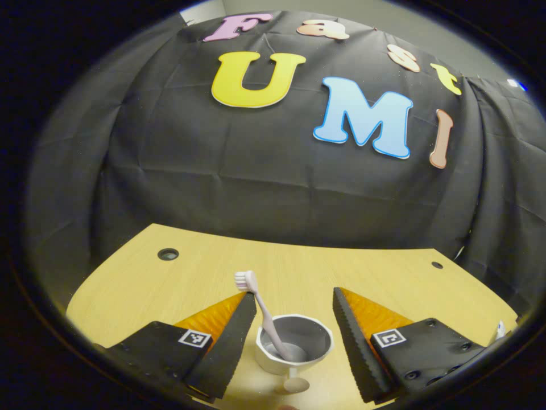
**How far is the wooden desktop at 199,274 from me, looking through this camera? Reply in plain English.**
Roughly 14.1 inches.

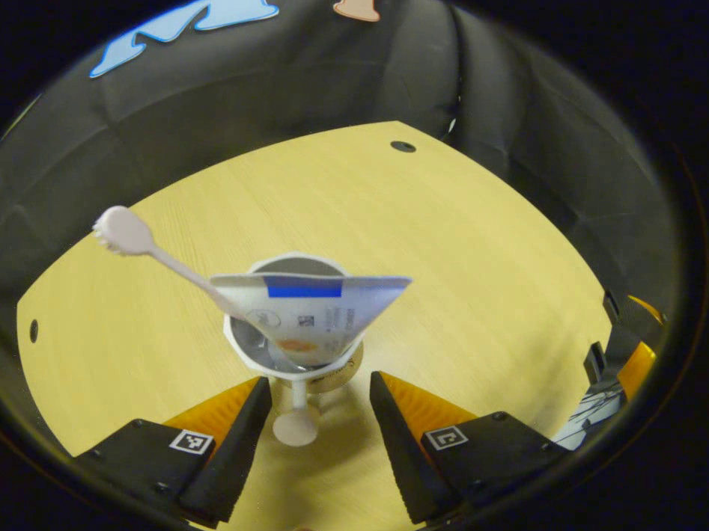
**How far is the light wooden table at 469,244 from me, looking through this camera? Reply in plain English.**
Roughly 13.0 inches.

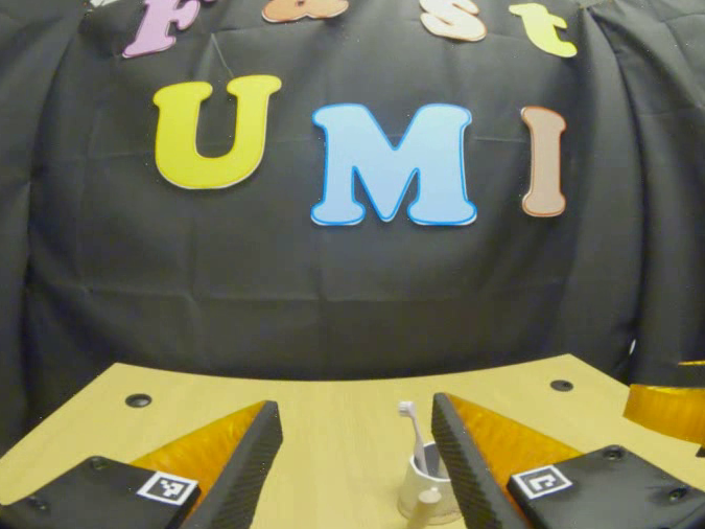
**How far is the spot at pixel 463,279 from me, looking through this camera? Reply in plain English.**
Roughly 26.6 inches.

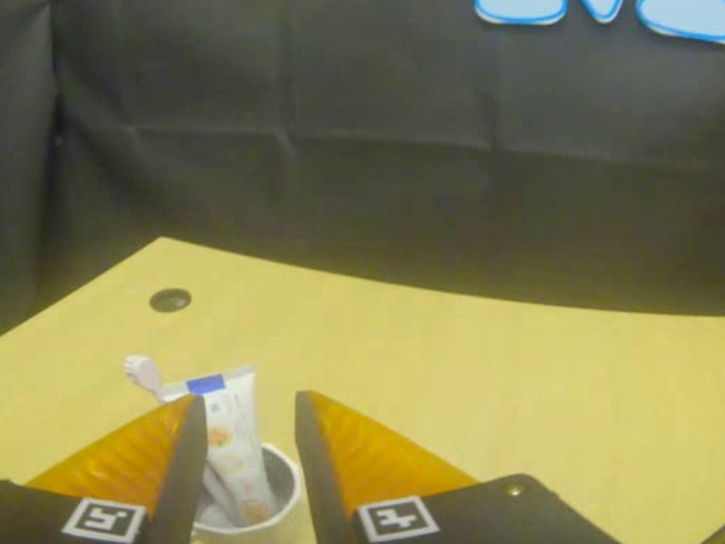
**How far is the toothpaste at 232,432 from me, looking through this camera? Reply in plain English.**
Roughly 7.9 inches.

